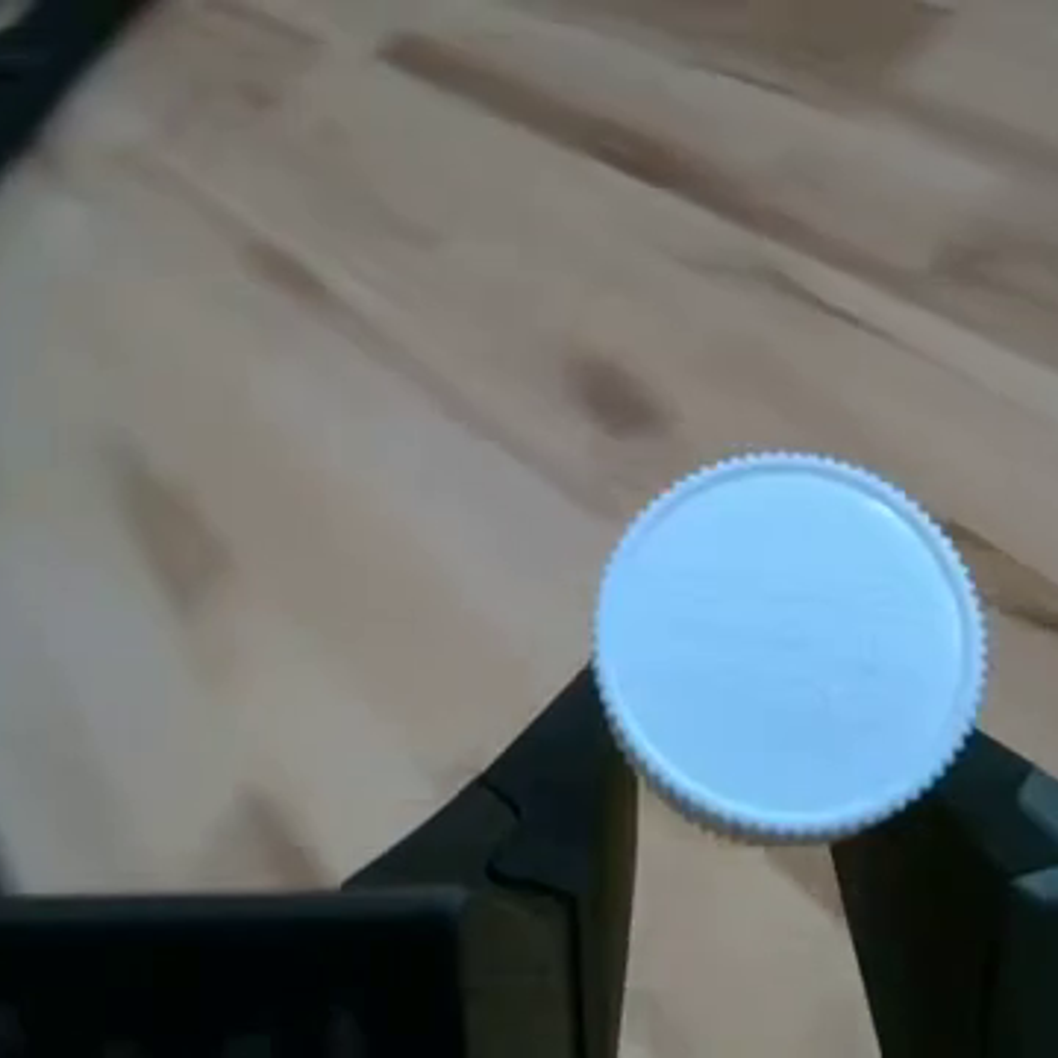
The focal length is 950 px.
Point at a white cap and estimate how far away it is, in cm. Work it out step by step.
Pixel: (789, 612)
Opposite edges: (595, 648), (983, 648)
Size in the image = 983 - 595 = 388 px
True size ≈ 2.6 cm
Distance = focal length · true size / size in the image = 950 · 2.6 / 388 = 6.4 cm
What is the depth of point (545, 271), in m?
0.312
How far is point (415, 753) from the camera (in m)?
0.266
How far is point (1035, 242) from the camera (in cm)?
24.0
